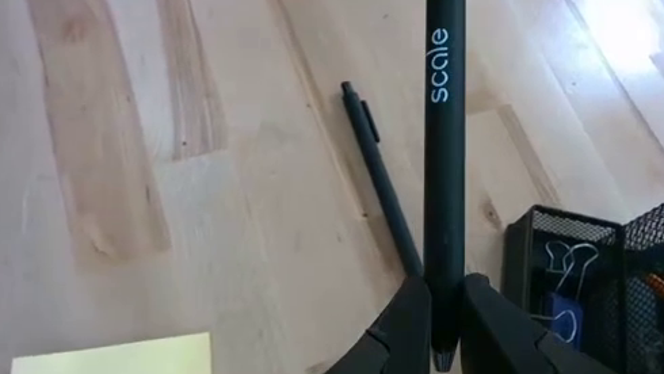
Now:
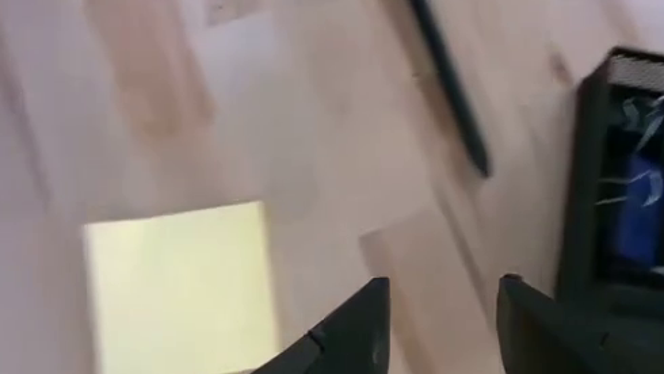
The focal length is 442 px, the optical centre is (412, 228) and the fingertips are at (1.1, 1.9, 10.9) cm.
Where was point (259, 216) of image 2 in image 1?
[206, 345]
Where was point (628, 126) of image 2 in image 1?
[548, 267]
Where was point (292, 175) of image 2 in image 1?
[241, 306]
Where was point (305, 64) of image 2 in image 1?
[263, 199]
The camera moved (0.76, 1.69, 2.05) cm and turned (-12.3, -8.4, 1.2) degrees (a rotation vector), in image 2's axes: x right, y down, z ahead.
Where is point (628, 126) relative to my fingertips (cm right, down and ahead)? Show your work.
In image 1: (548, 267)
Lens distortion: small
Without the rotation = (548, 267) rotated by (12.3, 8.4, -1.2) degrees = (624, 167)
Shift in y = 167 - 126 = 41 px
Pixels from centre = 167 - 228 = -61 px
Depth = (focal length × move down - pixels from centre × move ahead) / shift = (442 × 1.69 - (-61) × 2.05) / 41 = (746.98 - (-125.05)) / 41 = 872.03 / 41 = 21.3 cm
Right of the camera = (x - centre x) × depth / focal length = (628 - 412) × 21.3 / 442 = 10.4 cm
Down from the camera = (y - centre y) × depth / focal length = (126 - 228) × 21.3 / 442 = -4.9 cm
Offset = (right, down, depth) - fingertips = (10.4, -4.9, 21.3) - (1.1, 1.9, 10.9) = (9.3, -6.8, 10.4) cm
Between the fingers? no
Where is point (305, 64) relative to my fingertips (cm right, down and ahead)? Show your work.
In image 1: (263, 199)
Lens distortion: small
Without the rotation = (263, 199) rotated by (12.3, 8.4, -1.2) degrees = (327, 106)
Shift in y = 106 - 64 = 42 px
Pixels from centre = 106 - 228 = -122 px
Depth = (focal length × move down - pixels from centre × move ahead) / shift = (442 × 1.69 - (-122) × 2.05) / 42 = (746.98 - (-250.1)) / 42 = 997.08 / 42 = 23.7 cm
Right of the camera = (x - centre x) × depth / focal length = (305 - 412) × 23.7 / 442 = -5.7 cm
Down from the camera = (y - centre y) × depth / focal length = (64 - 228) × 23.7 / 442 = -8.8 cm
Offset = (right, down, depth) - fingertips = (-5.7, -8.8, 23.7) - (1.1, 1.9, 10.9) = (-6.8, -10.7, 12.8) cm
Between the fingers? no
